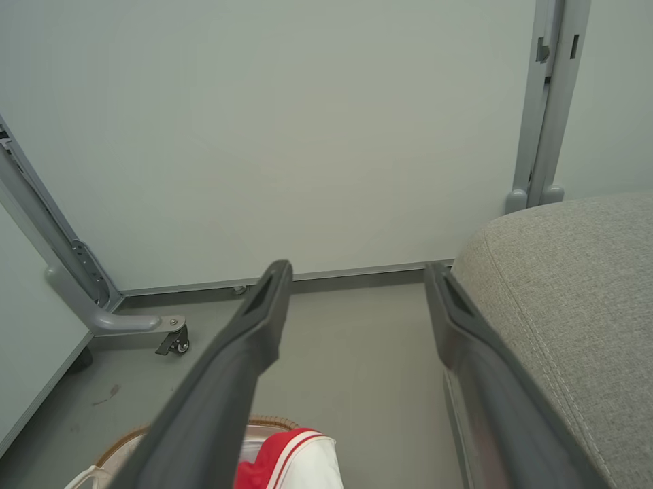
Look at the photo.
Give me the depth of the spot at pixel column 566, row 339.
Roughly 0.24 m
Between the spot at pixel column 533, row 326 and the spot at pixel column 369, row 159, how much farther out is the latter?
Roughly 0.36 m
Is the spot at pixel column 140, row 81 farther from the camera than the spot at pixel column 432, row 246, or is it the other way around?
The spot at pixel column 432, row 246
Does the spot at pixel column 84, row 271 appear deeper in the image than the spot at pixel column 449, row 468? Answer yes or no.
Yes
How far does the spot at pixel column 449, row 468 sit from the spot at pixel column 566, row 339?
Roughly 0.34 m
